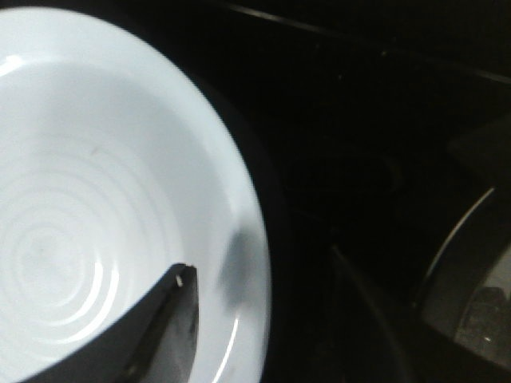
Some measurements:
Query: Where is the plate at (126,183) left-right relative to the gripper fingers, and how far in cm? No need to be exact.
Result: 5 centimeters to the left
Query: How far away from the viewer does the plate sit in cm? No need to be exact.
Result: 15 centimeters
